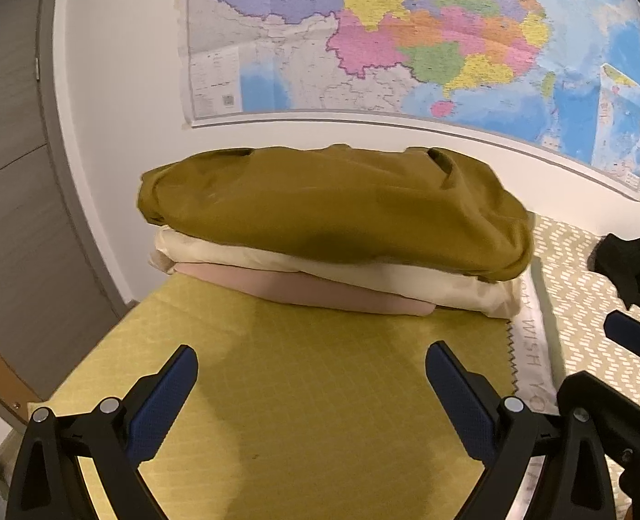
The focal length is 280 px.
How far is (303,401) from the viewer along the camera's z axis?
19.5cm

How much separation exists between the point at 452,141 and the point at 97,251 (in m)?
1.38

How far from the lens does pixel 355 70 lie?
0.37 meters

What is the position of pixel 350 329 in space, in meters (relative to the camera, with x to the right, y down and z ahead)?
(0.029, 0.064, 0.255)

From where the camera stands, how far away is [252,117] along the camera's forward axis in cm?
47.6

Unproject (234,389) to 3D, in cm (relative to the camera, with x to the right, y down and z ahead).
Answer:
(-6.8, 10.3, 20.1)

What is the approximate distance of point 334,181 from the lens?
263mm

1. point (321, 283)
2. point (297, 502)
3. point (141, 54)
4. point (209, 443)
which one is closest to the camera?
point (297, 502)

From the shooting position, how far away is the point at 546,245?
0.35 meters

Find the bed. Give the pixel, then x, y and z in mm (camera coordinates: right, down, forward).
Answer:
[319, 410], at (0, 112, 189)

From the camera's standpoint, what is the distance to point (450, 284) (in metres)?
0.24

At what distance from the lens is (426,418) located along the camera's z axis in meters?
0.18

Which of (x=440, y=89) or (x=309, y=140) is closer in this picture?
(x=440, y=89)

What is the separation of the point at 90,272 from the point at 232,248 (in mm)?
1198

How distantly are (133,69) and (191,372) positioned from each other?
789 mm

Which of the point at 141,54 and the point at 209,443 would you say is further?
the point at 141,54

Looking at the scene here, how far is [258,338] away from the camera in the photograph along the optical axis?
246mm

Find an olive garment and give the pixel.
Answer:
(337,208)

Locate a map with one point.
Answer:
(401, 34)

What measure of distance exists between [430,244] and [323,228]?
3.55 inches
